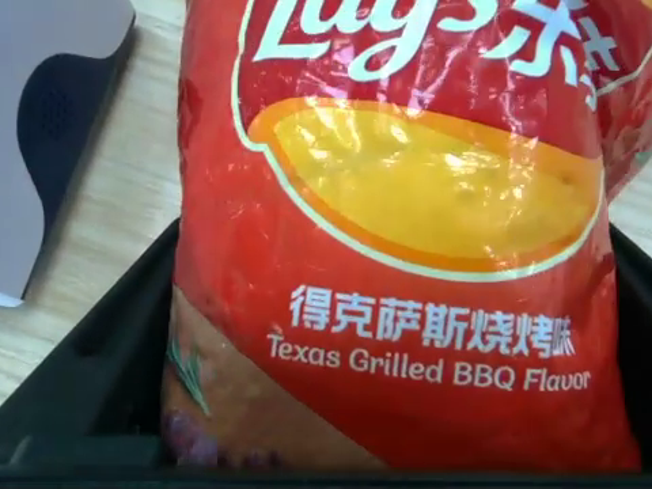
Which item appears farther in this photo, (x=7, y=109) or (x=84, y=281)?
(x=84, y=281)

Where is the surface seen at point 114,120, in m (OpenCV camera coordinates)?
(-0.074, -0.044, 0.160)

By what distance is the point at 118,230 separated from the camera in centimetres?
15.0

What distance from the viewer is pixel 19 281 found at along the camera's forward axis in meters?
0.133

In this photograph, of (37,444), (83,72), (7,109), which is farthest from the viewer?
(83,72)

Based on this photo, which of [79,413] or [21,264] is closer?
[79,413]

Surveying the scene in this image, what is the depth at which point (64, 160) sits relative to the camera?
0.143 metres

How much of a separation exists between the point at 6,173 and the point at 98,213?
32 mm

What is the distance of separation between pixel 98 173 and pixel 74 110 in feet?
0.070

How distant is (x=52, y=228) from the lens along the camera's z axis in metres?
0.143

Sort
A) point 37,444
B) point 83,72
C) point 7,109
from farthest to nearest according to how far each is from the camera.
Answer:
point 83,72
point 7,109
point 37,444

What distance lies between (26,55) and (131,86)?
0.044m

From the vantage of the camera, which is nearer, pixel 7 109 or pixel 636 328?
pixel 636 328

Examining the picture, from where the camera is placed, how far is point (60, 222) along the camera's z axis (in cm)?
15.1

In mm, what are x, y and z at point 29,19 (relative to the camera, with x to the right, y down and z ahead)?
(-77, -58, 120)

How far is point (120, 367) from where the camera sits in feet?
0.243

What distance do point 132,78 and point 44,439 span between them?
137 millimetres

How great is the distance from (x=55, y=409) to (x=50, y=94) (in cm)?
10.1

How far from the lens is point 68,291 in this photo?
145 mm

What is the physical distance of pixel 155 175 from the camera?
0.507 ft

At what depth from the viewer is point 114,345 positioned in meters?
0.079

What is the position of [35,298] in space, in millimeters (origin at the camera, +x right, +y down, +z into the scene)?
(-90, 17, 144)
